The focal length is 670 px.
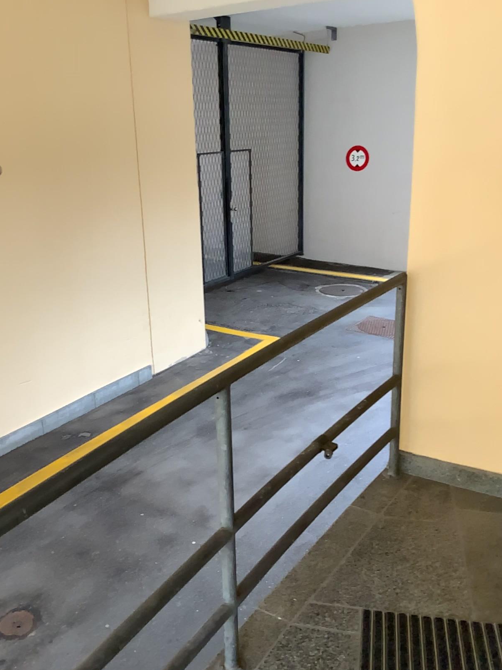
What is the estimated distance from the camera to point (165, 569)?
382 centimetres

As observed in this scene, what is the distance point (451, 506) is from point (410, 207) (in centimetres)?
127

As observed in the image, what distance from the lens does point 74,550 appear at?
13.2 ft

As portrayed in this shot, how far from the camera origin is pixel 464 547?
2.56 metres

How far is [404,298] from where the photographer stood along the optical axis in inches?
113

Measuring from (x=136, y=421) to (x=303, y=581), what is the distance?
122cm

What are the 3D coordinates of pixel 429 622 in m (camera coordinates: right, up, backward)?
(0.57, -0.92, -2.17)

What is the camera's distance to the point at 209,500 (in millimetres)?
4568

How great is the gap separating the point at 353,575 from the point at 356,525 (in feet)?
1.07

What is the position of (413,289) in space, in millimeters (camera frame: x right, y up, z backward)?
(693, 196, -2857)

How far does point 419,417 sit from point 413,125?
1.27 m

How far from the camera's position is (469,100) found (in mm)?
2557

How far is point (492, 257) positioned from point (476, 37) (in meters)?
0.83

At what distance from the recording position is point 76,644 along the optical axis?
327 centimetres

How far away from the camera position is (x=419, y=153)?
8.86 feet

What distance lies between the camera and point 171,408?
1.63 metres

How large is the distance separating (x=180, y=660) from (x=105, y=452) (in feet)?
2.67

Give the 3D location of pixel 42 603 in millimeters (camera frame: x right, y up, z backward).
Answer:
(-1125, -1448, -3585)
